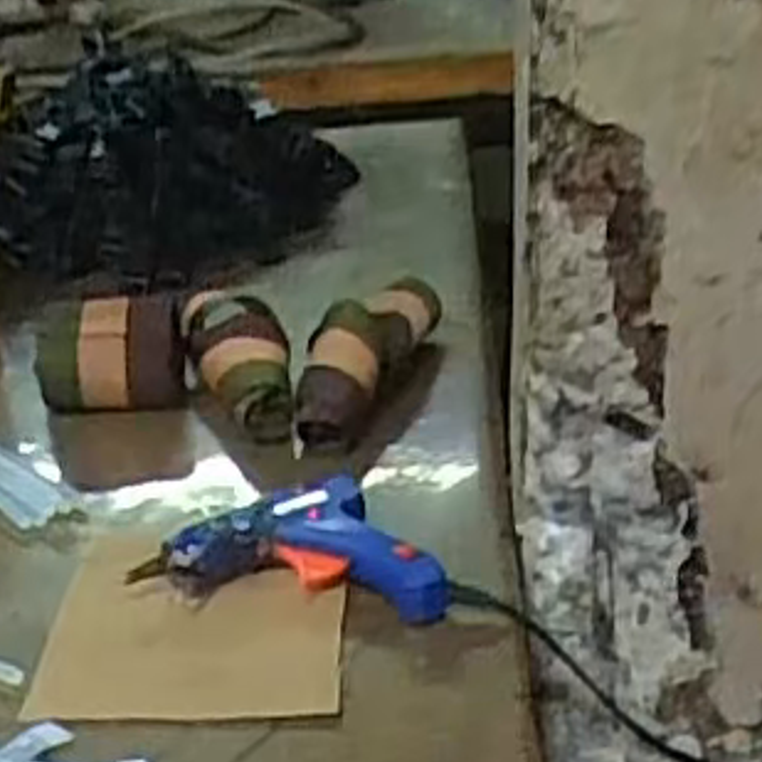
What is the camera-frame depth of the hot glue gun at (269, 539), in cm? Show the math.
Edge pixels: (133, 567), (447, 610)
True span across the line of sight ≈ 14.9 cm
Span in pixels = √((447 − 133)² + (610 − 567)²) = 317 px
Focal length ≈ 1400 px
Distance from the camera = focal length × true span / span in pixels = 1400 × 14.9 / 317 = 65.8 cm
